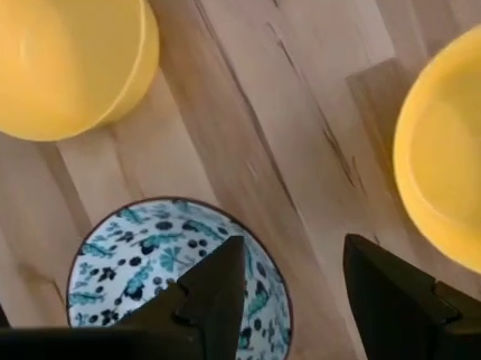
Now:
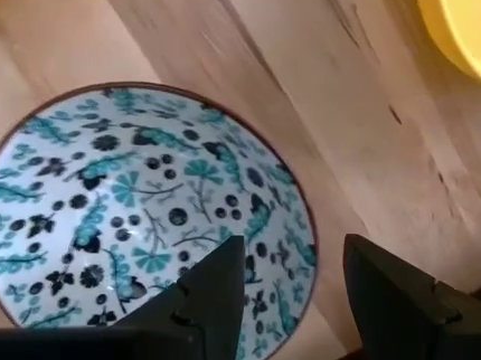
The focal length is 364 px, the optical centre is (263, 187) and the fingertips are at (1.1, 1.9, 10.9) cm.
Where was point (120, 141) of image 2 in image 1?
[173, 225]
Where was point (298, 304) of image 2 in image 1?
out of view
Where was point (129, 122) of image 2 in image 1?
[182, 216]
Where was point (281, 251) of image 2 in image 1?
[270, 329]
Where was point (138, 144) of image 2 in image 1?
[185, 229]
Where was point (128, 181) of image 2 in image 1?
[172, 253]
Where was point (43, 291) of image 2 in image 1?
[97, 321]
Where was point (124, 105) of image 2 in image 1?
[183, 209]
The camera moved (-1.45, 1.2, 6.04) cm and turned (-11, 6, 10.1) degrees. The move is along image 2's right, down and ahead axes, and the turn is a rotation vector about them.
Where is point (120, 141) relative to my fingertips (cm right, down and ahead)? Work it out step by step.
In image 1: (173, 225)
Lens distortion: small
With the camera's turn undone = (173, 225) rotated by (11, -6, -10.1) degrees = (134, 174)
Disparity in y = 174 - 141 = 33 px
Pixels from centre = 174 - 187 = -13 px
Depth = (focal length · move down - pixels from centre · move ahead) / disparity = (364 · 1.2 - (-13) · 6.04) / 33 = (436.8 - (-78.52)) / 33 = 515.32 / 33 = 15.6 cm
Right of the camera = (x - centre x) · depth / focal length = (120 - 263) · 15.6 / 364 = -6.1 cm
Down from the camera = (y - centre y) · depth / focal length = (141 - 187) · 15.6 / 364 = -2.0 cm
Offset = (right, down, depth) - fingertips = (-6.1, -2.0, 15.6) - (1.1, 1.9, 10.9) = (-7.2, -3.9, 4.7) cm
Would closing now pinch that exact spot? no
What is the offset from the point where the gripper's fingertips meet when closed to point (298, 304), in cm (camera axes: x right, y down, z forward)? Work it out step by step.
In image 1: out of view, so can't triangulate
Estimated depth ≈ 13.3 cm
Right of the camera = (x - centre x) · depth / focal length = (298 - 263) · 13.3 / 364 = 1.3 cm
Down from the camera = (y - centre y) · depth / focal length = (304 - 187) · 13.3 / 364 = 4.3 cm
Offset = (right, down, depth) - fingertips = (1.3, 4.3, 13.3) - (1.1, 1.9, 10.9) = (0.2, 2.4, 2.4) cm
Would closing now pinch that exact spot? no
